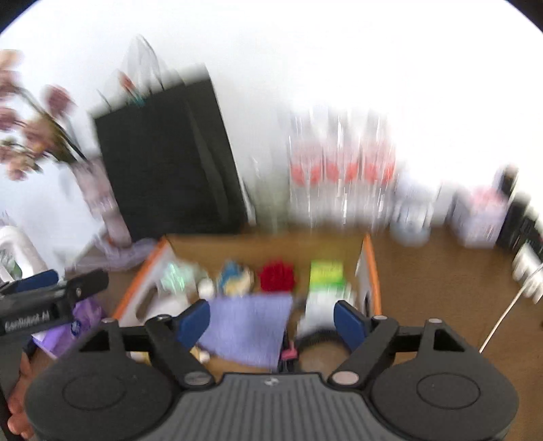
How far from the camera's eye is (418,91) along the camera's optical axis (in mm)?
315

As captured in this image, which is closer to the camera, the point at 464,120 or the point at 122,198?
the point at 464,120

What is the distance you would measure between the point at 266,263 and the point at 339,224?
177mm

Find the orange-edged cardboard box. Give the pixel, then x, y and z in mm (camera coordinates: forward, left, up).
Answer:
(372, 271), at (286, -120, -33)

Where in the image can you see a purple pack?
(73, 326)

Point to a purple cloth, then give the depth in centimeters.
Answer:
(248,326), 31.4 centimeters

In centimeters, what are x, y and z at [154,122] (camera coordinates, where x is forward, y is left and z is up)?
(35.0, 19.6, 20.2)

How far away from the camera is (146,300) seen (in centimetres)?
35.0

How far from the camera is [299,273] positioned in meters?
0.395

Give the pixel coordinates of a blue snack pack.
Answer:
[234,278]

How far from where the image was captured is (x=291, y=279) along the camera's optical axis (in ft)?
1.192

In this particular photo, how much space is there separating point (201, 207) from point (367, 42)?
408 millimetres

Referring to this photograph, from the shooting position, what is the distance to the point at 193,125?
34.0 centimetres

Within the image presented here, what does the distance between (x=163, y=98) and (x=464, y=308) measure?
0.559 metres

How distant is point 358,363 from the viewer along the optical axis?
0.205 feet

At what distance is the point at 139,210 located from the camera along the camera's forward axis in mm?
473

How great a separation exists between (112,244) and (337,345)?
592 millimetres

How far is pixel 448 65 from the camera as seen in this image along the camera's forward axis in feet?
0.861

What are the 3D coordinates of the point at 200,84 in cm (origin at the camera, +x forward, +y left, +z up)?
(34.5, 12.0, 26.6)

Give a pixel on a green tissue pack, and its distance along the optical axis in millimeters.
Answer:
(326, 273), 358 millimeters

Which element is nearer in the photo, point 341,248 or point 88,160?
point 341,248
